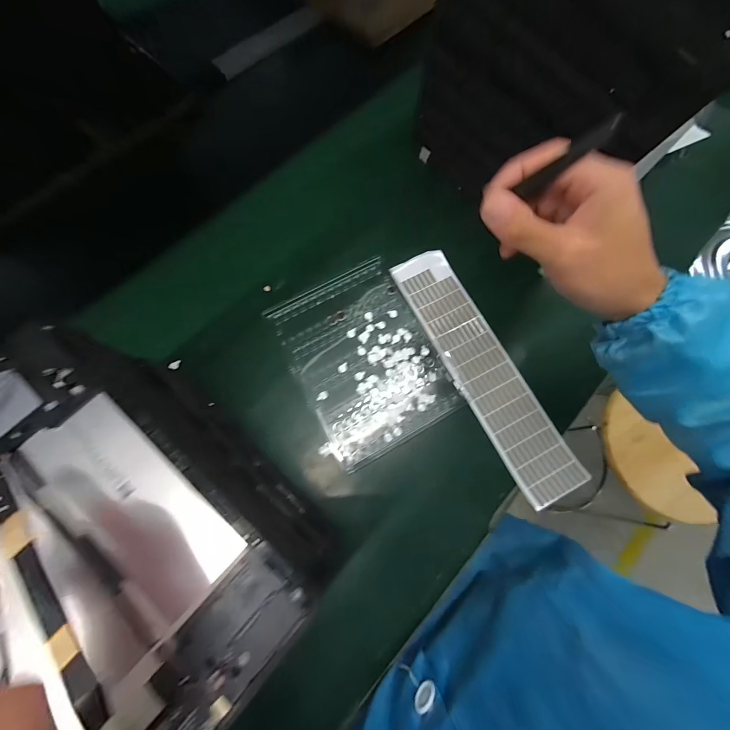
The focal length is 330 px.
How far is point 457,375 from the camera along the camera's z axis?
1.258 ft

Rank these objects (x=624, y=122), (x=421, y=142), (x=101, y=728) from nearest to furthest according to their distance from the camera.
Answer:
(x=101, y=728) → (x=624, y=122) → (x=421, y=142)

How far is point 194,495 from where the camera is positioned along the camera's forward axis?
179 mm

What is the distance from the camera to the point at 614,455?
0.681 m

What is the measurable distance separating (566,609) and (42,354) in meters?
0.372

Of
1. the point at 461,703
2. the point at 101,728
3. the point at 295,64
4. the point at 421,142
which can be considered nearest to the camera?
the point at 101,728

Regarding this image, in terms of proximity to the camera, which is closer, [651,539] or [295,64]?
[295,64]

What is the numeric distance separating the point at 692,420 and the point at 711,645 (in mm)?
141

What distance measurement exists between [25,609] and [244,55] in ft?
2.368

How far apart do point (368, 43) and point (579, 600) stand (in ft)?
2.526

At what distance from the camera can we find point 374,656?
326mm

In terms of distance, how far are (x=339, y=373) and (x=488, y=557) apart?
0.282 metres

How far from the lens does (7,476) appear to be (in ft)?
0.591

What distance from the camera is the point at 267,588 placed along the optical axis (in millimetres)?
167

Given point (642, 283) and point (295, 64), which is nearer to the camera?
point (642, 283)

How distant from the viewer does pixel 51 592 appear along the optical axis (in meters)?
0.166

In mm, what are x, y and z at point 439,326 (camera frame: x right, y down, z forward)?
(91, -47, 397)

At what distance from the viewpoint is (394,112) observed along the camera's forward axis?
46.5cm

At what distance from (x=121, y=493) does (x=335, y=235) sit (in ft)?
1.144

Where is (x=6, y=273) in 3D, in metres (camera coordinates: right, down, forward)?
(-0.472, -0.121, 0.429)

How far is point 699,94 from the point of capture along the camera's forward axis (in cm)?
21.7

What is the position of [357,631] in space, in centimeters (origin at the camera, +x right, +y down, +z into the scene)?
(-0.8, 27.0, 33.0)
